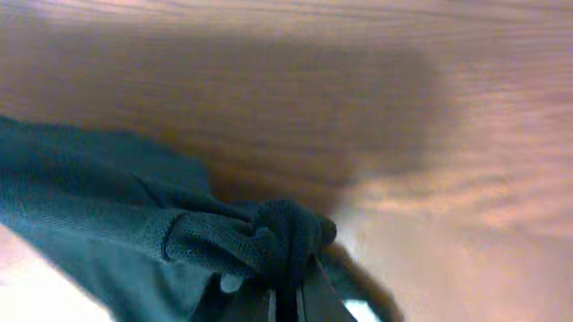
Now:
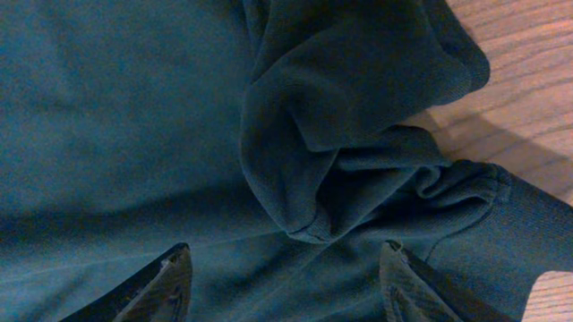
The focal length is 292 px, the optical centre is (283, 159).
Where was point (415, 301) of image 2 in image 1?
on the gripper
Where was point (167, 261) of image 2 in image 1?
on the gripper
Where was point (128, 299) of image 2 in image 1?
on the gripper
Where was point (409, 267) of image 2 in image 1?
on the gripper
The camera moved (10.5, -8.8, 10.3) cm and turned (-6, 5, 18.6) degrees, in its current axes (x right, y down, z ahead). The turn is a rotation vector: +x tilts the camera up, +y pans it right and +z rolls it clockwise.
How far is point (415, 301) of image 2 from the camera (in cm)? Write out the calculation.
Same point in image 1: it moves with the camera, so can't triangulate
Estimated depth ≈ 6.7 cm
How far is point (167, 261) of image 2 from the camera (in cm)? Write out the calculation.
Same point in image 1: it moves with the camera, so can't triangulate
Estimated depth ≈ 8.0 cm
